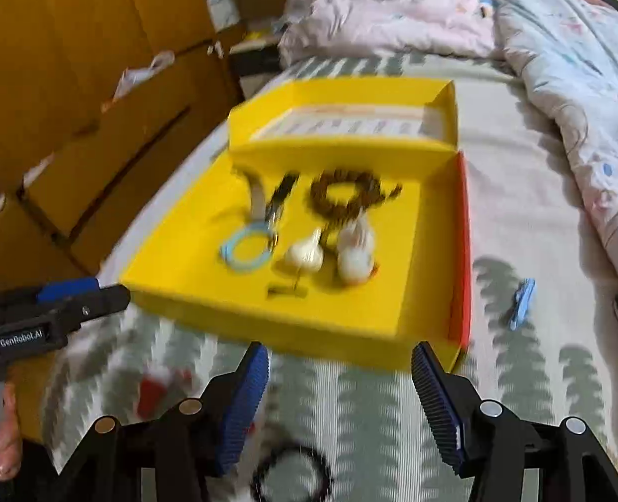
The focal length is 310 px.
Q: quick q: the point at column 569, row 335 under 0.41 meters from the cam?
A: yes
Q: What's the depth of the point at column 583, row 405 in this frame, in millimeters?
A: ~153 millimeters
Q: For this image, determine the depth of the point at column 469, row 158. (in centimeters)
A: ~37.7 centimeters
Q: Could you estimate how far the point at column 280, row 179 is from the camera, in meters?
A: ~0.439 meters
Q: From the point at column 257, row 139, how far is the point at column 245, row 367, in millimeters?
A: ~407 millimeters
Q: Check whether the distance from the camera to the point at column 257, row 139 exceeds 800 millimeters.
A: no
